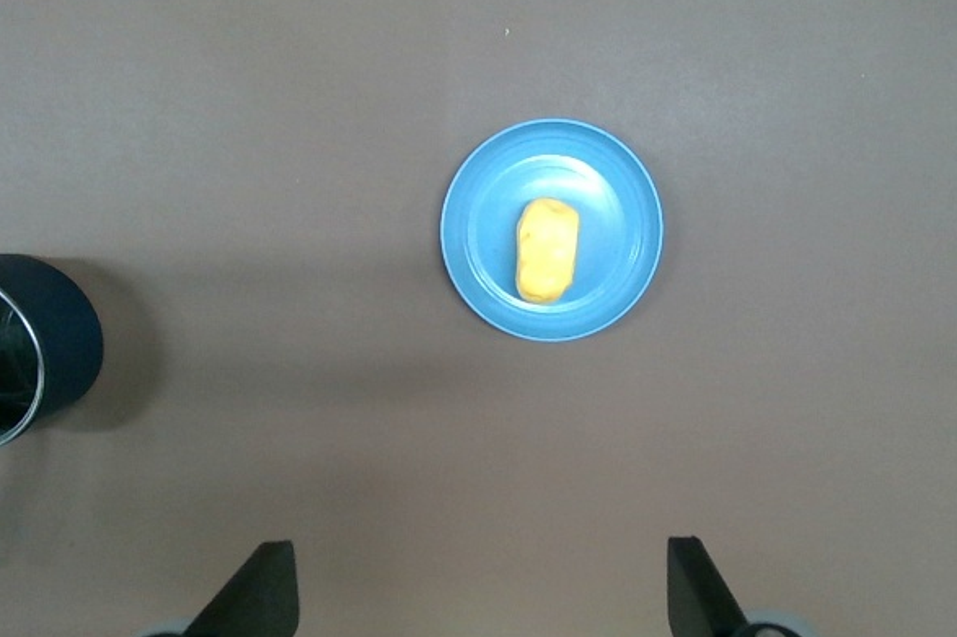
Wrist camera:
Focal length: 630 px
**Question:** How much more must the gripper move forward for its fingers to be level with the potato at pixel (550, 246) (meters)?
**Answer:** Roughly 0.388m ahead of the tips.

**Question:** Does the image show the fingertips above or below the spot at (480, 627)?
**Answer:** In the image, the fingertips are above the spot at (480, 627).

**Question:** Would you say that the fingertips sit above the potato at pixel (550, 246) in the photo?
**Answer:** No.

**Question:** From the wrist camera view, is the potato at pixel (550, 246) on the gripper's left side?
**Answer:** No

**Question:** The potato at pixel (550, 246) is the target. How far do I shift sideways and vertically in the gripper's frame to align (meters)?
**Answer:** You'd move 0.037m to the right and 0.078m up.

